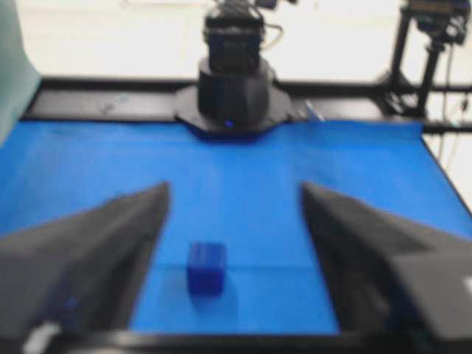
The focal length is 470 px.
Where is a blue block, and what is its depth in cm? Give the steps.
Pixel: (206, 268)
Opposite edges: (206, 243), (206, 296)
Apparent span = 296 − 243 = 53 px
Real span ≈ 5.6 cm
Depth = focal length × real span / apparent span = 470 × 5.6 / 53 = 49.7 cm
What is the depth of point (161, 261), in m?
0.535
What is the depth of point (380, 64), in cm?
237.7
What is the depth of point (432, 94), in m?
0.942
